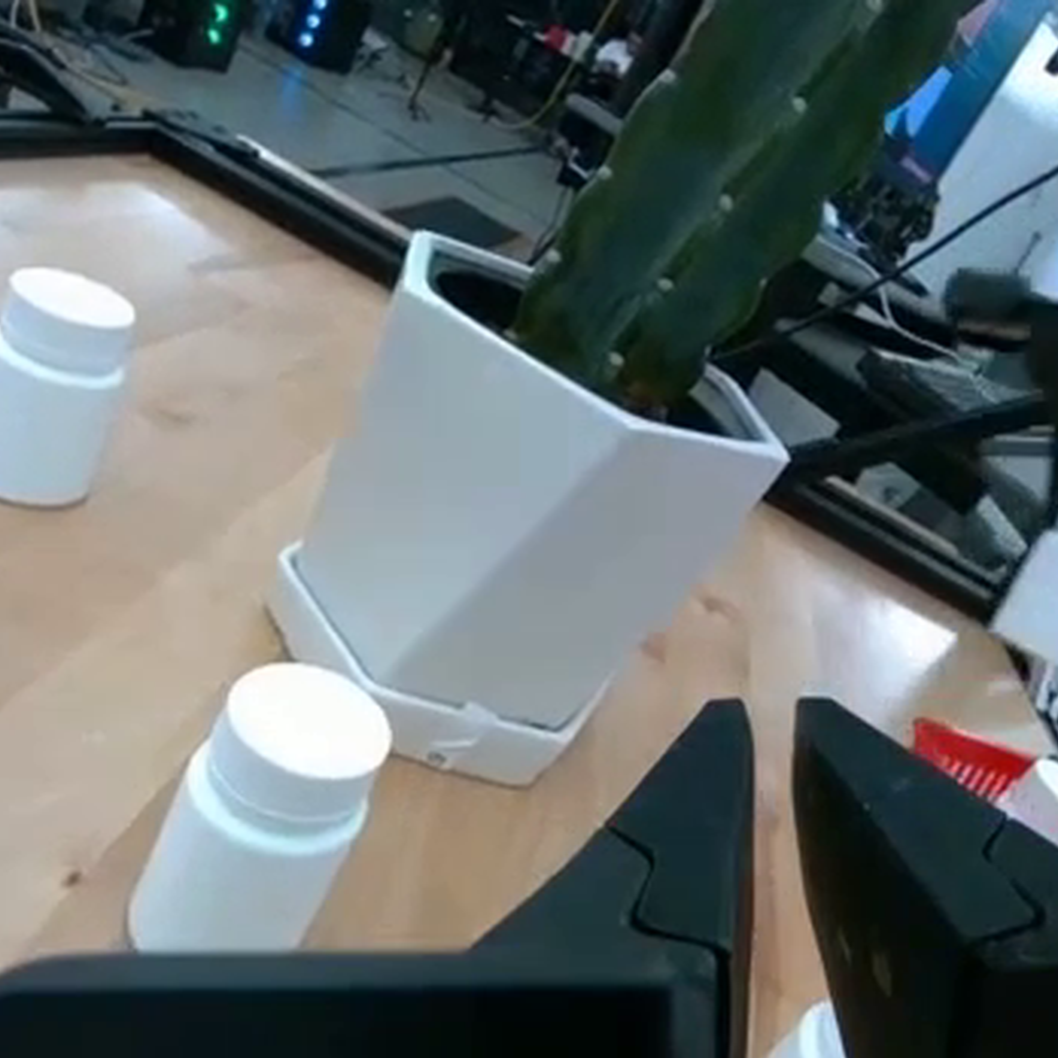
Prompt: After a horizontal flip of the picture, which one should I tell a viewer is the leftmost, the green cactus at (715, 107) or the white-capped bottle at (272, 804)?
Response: the green cactus

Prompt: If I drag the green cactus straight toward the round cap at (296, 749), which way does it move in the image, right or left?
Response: left

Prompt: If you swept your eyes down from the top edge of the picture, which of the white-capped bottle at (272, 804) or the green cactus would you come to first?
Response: the green cactus

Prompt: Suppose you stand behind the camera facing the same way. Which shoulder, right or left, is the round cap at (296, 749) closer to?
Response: left

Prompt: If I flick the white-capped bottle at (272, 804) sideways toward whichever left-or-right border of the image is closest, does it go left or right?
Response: left

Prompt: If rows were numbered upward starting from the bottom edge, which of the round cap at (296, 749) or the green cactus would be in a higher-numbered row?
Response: the green cactus

